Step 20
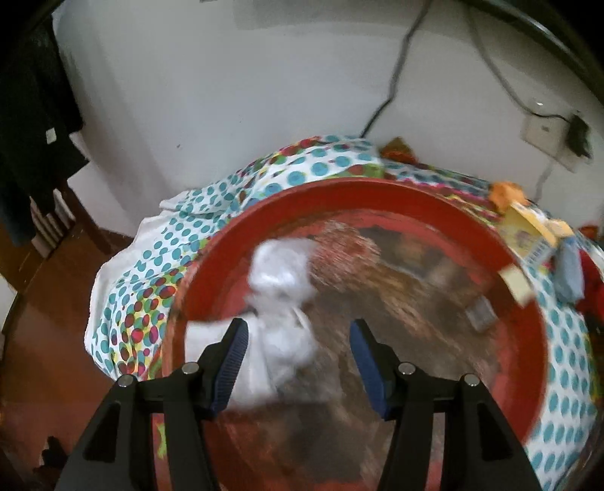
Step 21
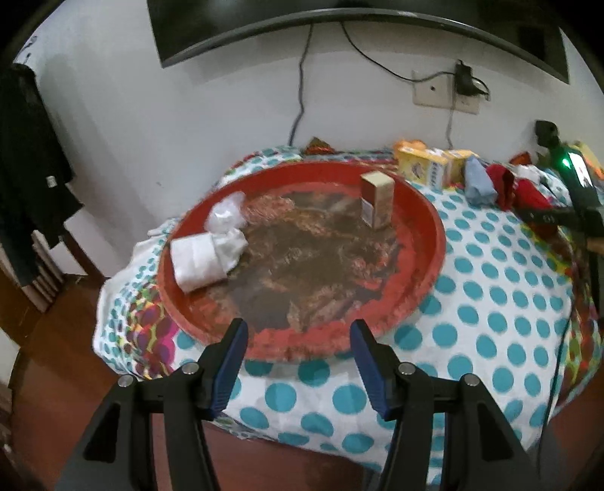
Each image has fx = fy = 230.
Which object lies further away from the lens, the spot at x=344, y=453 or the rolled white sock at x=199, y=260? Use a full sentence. Between the spot at x=344, y=453 and the rolled white sock at x=199, y=260, the greater distance from the camera belongs to the rolled white sock at x=199, y=260.
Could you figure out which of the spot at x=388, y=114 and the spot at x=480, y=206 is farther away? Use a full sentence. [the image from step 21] Between the spot at x=388, y=114 and the spot at x=480, y=206, the one lying at greater depth is the spot at x=388, y=114.
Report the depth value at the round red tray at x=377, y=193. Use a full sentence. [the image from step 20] The round red tray at x=377, y=193 is at a depth of 9.7 inches.
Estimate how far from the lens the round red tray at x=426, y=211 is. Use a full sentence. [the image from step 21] The estimated depth of the round red tray at x=426, y=211 from the camera is 9.1 inches.
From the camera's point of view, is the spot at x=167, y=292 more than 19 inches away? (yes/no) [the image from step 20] No.
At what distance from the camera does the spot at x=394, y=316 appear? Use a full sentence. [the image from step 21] From where the picture was taken, the spot at x=394, y=316 is about 5.8 inches away.
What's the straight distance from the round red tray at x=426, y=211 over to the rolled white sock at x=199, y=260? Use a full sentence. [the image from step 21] From the round red tray at x=426, y=211 to the rolled white sock at x=199, y=260 it is 10.0 inches.
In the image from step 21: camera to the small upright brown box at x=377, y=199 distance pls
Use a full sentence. The distance from the camera to the small upright brown box at x=377, y=199 is 9.5 inches.
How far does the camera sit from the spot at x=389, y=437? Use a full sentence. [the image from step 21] The distance from the camera to the spot at x=389, y=437 is 4.7 inches.
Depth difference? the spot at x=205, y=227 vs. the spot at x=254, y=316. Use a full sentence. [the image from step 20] The spot at x=205, y=227 is farther from the camera than the spot at x=254, y=316 by 13.2 inches.
